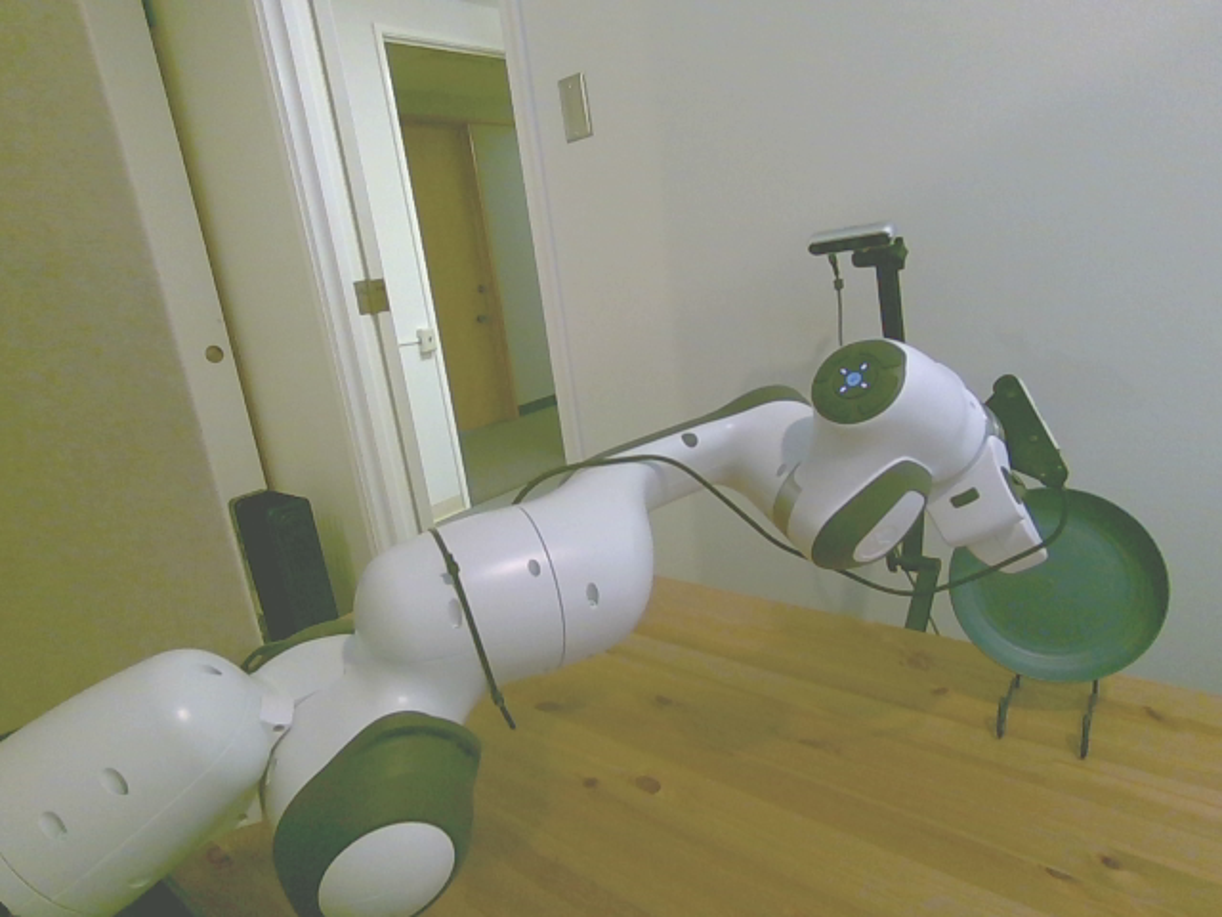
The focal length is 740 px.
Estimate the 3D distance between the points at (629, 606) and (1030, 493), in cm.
47.9
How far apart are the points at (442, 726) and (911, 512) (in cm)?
36.1
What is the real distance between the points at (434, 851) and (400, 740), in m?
0.06
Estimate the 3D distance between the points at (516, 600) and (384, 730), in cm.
9.5
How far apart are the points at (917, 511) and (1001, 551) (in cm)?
10.7
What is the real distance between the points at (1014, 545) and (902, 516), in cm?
12.2
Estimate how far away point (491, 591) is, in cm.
42.0
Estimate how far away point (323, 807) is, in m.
0.37
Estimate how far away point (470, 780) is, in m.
0.42
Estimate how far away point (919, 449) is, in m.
0.54
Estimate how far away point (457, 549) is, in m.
0.43
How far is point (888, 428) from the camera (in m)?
0.51
